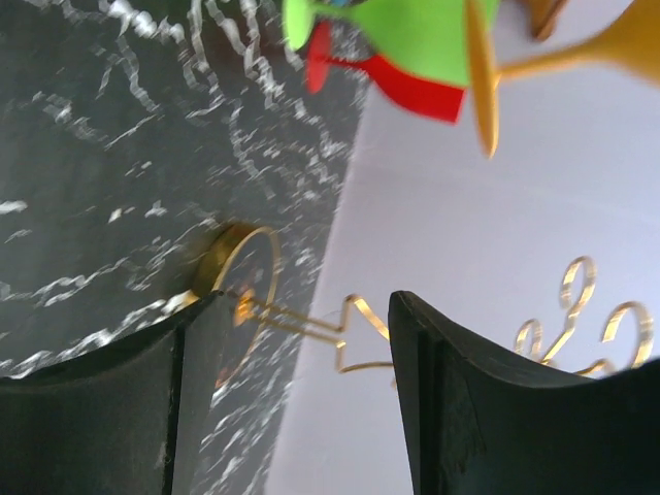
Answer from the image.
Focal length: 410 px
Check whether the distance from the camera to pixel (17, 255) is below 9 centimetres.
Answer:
no
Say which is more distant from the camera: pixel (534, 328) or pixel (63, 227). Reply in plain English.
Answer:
That would be pixel (534, 328).
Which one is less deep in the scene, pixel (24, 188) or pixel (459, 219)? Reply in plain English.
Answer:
Pixel (24, 188) is nearer the lens.
